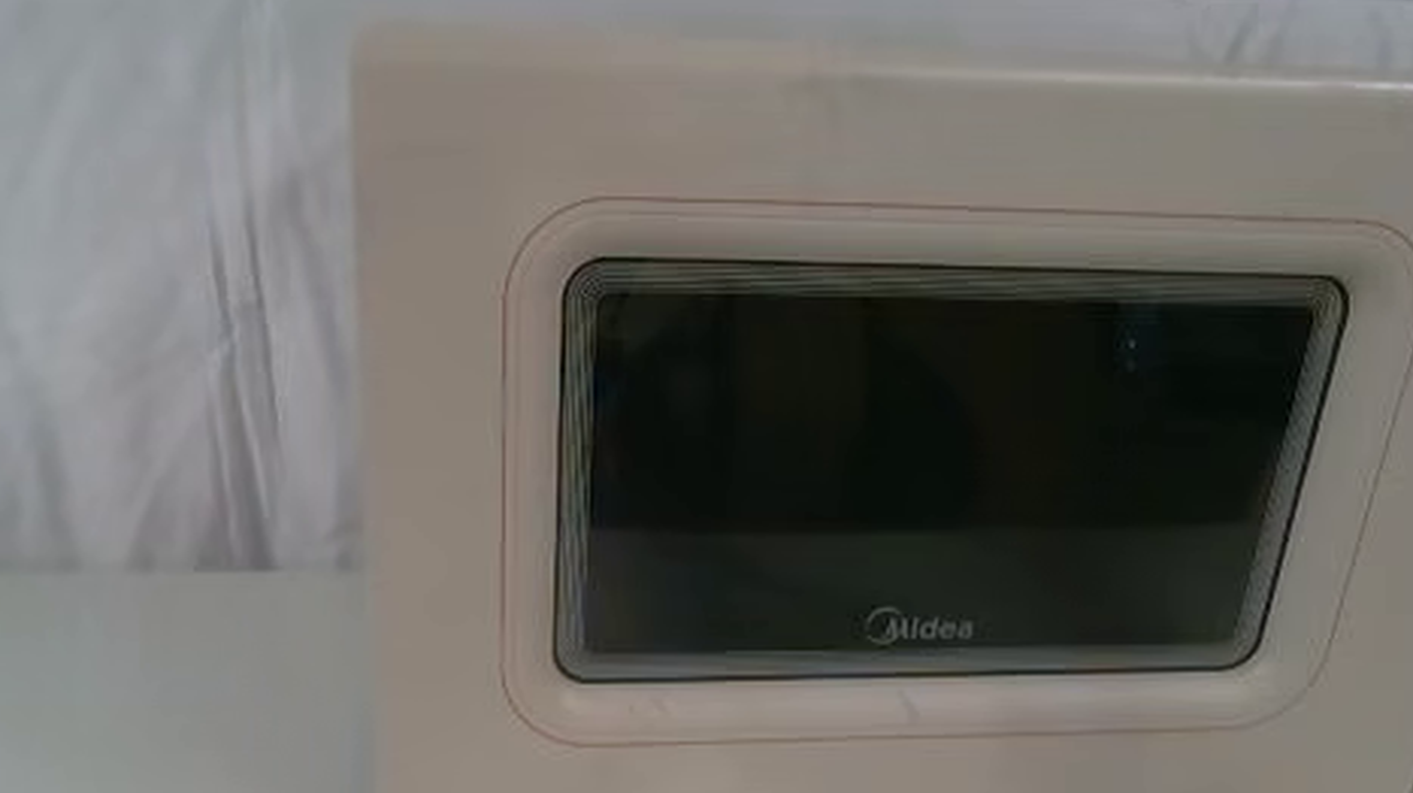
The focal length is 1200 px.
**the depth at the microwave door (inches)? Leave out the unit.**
14

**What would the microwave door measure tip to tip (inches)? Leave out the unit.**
9

